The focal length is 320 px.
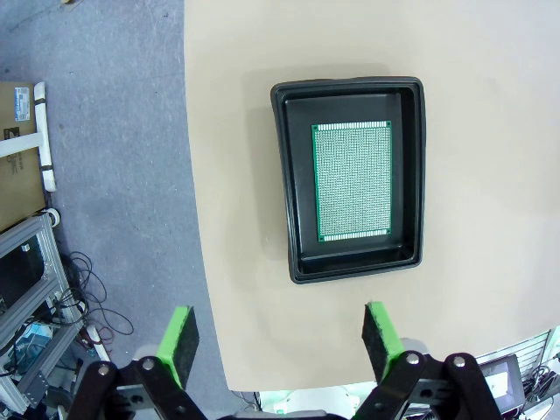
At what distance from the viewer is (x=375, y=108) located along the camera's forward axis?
0.923ft

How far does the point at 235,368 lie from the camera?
15.29 inches

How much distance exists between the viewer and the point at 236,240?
0.325 meters

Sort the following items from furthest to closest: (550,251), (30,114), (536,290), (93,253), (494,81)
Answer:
1. (93,253)
2. (30,114)
3. (536,290)
4. (550,251)
5. (494,81)

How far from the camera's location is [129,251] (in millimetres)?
1289

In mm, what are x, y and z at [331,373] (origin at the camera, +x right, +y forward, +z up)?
(71, 398, -222)

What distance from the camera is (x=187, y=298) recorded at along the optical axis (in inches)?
54.06

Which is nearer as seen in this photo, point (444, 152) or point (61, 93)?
point (444, 152)

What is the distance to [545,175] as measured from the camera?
312 mm

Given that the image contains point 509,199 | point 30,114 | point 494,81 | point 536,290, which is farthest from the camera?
point 30,114

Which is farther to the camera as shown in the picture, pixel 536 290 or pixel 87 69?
pixel 87 69

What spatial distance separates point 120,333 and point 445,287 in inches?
63.87

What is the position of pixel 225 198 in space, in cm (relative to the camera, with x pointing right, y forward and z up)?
(-5.5, 30.9, 1.6)

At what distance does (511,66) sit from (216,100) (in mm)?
335

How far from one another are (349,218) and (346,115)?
0.342 ft

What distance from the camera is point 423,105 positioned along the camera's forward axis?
256 mm

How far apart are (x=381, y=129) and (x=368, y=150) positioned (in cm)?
2.5

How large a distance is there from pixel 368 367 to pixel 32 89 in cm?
154.7

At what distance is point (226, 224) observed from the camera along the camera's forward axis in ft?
1.044

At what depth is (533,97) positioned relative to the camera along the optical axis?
278mm

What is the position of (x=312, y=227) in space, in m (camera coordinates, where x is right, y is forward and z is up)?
(0.033, 0.320, -0.014)

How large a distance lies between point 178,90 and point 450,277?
3.552ft

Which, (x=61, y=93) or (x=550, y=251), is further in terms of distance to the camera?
(x=61, y=93)
